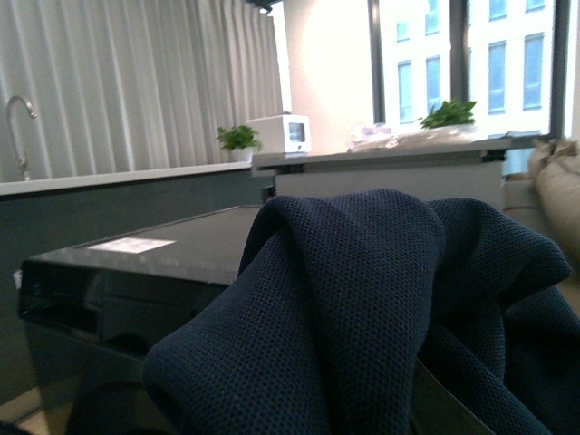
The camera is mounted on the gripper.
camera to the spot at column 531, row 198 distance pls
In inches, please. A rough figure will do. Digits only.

39

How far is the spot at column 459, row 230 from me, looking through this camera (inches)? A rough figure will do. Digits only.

3

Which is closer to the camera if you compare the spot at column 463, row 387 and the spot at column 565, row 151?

spot at column 463, row 387

